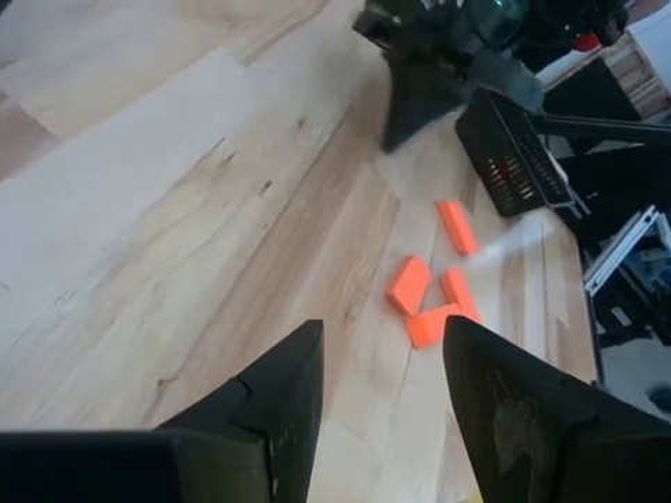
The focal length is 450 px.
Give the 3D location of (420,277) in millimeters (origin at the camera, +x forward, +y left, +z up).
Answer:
(325, -61, -19)

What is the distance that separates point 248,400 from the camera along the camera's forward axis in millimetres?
66

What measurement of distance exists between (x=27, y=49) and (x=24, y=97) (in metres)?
0.028

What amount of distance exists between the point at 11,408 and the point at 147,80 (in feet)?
0.583

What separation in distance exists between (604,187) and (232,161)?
2.044ft

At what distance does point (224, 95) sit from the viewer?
11.34 inches

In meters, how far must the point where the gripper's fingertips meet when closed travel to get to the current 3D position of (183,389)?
0.117

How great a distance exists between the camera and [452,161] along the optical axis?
484 mm

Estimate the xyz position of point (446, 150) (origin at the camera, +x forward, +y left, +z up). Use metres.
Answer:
(0.488, -0.120, 0.110)

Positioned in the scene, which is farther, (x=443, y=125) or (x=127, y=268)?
(x=443, y=125)

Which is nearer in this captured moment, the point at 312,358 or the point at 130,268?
the point at 312,358

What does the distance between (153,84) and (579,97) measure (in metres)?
4.788

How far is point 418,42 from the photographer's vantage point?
345mm

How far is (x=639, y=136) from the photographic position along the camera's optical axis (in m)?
0.563

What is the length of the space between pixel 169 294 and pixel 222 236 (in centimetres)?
4.6

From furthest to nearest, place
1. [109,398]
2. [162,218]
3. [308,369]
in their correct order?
[162,218]
[109,398]
[308,369]

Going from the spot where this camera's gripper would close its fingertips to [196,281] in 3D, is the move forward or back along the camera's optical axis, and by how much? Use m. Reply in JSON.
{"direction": "forward", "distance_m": 0.107}

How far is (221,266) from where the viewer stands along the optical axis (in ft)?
0.751

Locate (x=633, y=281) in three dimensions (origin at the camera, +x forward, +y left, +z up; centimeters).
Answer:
(70.8, -48.0, -4.8)

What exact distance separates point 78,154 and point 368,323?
7.07 inches

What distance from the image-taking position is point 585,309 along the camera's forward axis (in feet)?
1.861

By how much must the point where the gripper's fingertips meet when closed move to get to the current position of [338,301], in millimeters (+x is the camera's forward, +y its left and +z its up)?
(166, 11, -10)

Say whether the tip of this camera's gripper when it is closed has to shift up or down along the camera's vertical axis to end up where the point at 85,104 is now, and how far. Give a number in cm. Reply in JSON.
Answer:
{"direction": "up", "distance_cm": 9.1}

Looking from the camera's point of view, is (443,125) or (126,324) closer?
(126,324)

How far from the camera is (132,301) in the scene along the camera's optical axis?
0.192 metres

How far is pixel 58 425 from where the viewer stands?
156 millimetres

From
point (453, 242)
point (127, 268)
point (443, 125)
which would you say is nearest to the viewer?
point (127, 268)
